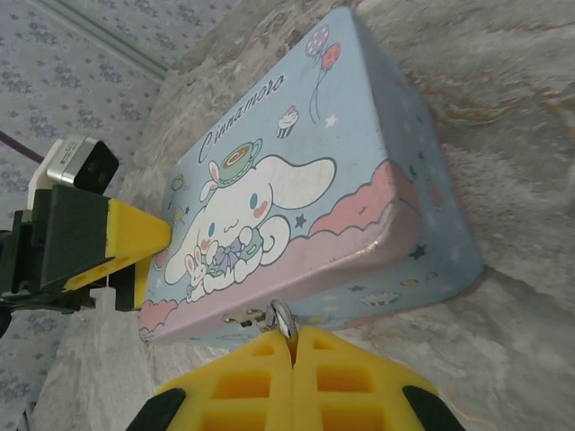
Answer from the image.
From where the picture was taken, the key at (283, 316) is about 9.1 cm away.
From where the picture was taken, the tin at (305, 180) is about 13.7 cm away.
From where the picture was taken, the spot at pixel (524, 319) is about 13.1 cm away.
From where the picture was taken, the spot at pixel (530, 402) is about 12.2 cm away.
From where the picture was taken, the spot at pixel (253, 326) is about 17.4 cm away.
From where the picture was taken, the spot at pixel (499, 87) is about 17.3 cm away.
